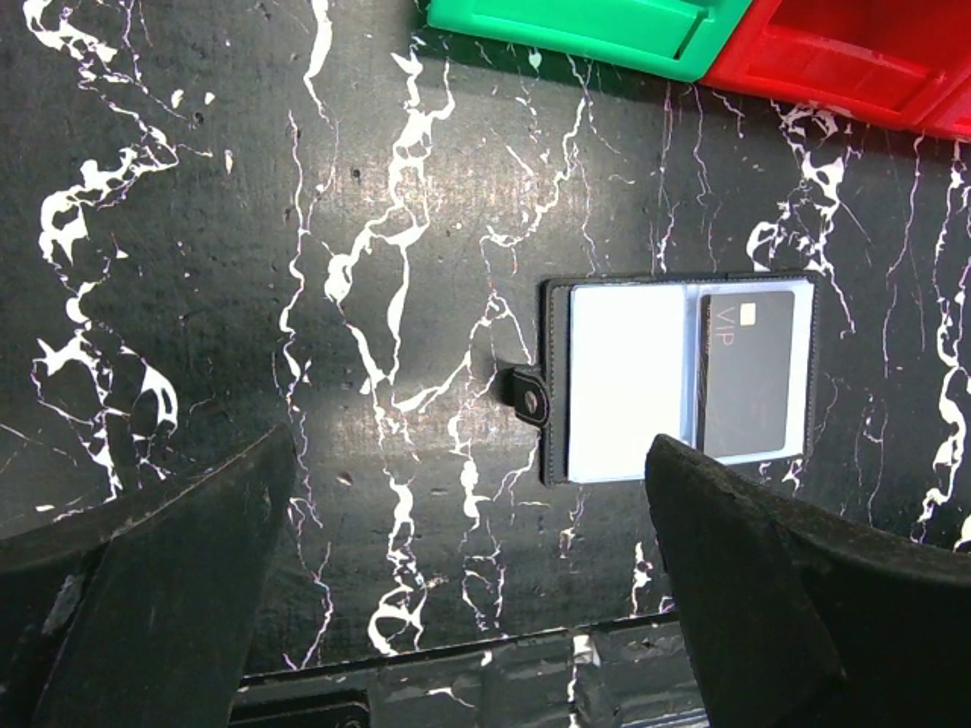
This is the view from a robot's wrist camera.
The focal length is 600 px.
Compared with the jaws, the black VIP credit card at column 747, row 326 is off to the right.
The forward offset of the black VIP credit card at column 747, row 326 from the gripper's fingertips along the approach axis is 12.8 centimeters.
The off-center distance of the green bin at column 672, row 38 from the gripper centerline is 8.0 centimeters to the right.
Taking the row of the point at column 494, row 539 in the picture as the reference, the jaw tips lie above it.
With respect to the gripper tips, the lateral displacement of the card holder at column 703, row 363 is 11.5 centimeters to the right.
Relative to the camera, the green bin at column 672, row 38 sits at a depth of 23.8 centimeters.
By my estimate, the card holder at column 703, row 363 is 29.8 centimeters from the camera.
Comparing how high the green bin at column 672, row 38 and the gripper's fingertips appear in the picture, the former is higher.
